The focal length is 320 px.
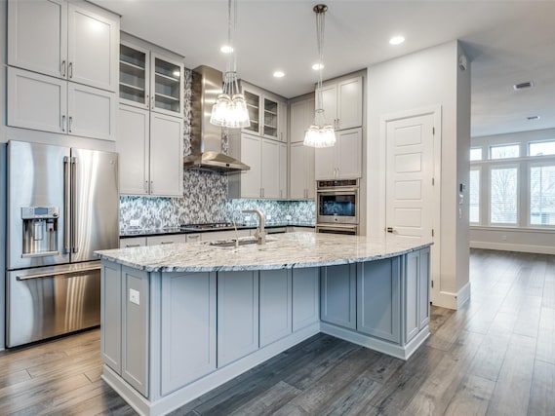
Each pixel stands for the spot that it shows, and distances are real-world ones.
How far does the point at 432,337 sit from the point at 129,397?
259cm

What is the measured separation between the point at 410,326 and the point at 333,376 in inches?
31.8

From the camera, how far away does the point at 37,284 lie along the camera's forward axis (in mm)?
2659

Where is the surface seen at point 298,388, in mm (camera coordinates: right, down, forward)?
(140, 1203, 2162)

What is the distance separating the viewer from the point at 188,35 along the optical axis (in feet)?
11.9

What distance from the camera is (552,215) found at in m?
8.13

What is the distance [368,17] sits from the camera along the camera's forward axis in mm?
3293

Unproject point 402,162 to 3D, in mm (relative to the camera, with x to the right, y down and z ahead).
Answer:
(1607, -593, 4247)

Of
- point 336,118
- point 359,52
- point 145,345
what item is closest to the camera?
point 145,345

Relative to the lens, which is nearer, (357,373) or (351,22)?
(357,373)

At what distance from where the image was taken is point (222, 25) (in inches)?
136

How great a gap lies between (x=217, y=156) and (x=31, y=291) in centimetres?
252

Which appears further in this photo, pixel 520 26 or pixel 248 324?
pixel 520 26

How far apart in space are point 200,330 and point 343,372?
1.13m

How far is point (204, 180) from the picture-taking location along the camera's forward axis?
4852 millimetres

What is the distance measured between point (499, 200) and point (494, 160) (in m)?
1.08

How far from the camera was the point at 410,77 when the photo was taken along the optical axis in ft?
13.6

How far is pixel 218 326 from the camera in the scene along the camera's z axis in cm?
210

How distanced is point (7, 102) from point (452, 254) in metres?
4.65

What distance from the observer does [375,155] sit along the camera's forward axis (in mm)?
4505

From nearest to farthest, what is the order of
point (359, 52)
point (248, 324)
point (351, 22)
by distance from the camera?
point (248, 324), point (351, 22), point (359, 52)

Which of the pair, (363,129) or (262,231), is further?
(363,129)

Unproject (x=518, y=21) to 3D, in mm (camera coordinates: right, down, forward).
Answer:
(2482, -1924, 3443)
